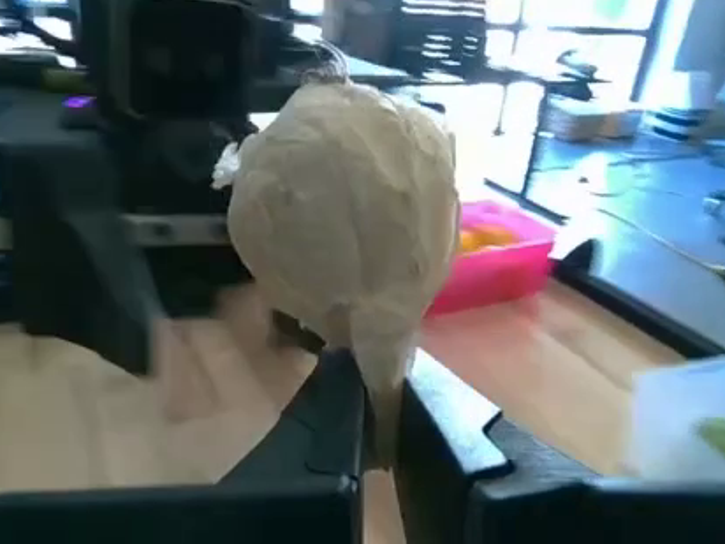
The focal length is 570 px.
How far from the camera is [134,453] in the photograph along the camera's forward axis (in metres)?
0.373

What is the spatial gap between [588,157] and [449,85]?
253.6cm

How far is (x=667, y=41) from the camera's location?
522.7 centimetres

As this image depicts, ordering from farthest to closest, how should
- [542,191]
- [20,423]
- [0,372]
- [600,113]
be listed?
[600,113], [542,191], [0,372], [20,423]

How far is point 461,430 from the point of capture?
0.071m

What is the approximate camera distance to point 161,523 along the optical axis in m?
0.034

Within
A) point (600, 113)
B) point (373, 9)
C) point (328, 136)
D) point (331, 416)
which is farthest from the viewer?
point (600, 113)

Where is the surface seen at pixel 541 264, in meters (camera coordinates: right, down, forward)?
(0.184, -0.007, 0.608)

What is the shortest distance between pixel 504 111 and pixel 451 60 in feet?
7.118

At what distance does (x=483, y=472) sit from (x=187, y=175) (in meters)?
0.172

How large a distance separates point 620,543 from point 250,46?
19.9 centimetres

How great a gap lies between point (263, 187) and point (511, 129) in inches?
186.77

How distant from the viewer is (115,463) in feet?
1.188

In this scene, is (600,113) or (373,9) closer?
(373,9)

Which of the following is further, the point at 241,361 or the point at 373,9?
the point at 373,9

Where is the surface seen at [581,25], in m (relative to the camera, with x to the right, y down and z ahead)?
(1.874, -2.119, 5.020)

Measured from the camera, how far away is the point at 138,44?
19.0cm

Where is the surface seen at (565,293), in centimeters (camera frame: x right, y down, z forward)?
(21.9, 2.3, 63.6)

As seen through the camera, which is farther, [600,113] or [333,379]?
[600,113]

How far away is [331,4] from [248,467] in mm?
2578

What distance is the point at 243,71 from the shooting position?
205 mm

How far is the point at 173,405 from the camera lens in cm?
41.7

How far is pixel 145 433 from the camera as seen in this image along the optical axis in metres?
0.389
